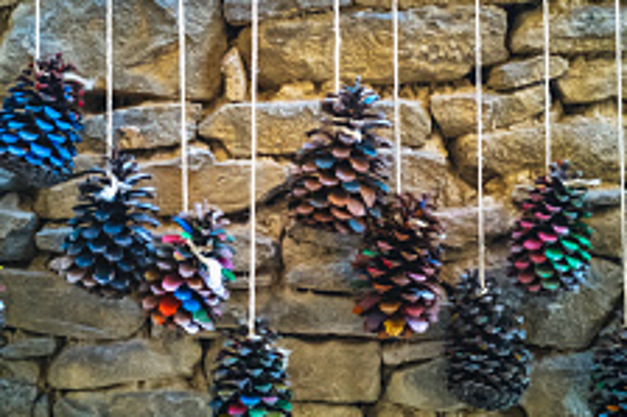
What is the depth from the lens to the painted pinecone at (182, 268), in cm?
68.8
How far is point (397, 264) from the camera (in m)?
0.71
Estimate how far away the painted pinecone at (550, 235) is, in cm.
72.5
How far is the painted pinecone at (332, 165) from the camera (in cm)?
70.6
